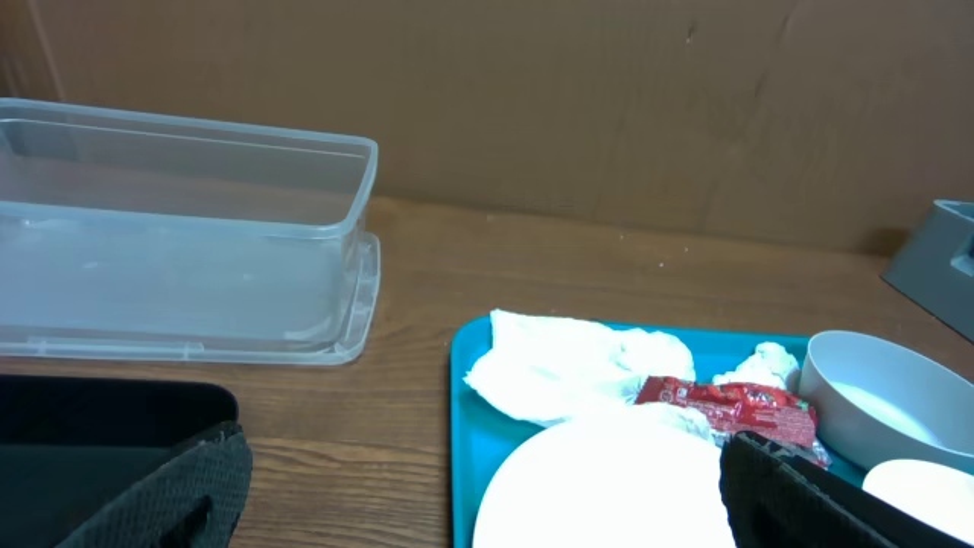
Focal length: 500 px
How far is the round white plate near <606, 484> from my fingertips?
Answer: Approx. 21.2 cm
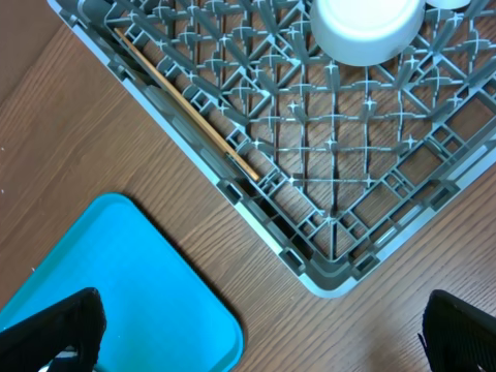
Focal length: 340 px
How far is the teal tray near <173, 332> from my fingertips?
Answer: Approx. 43.6 cm
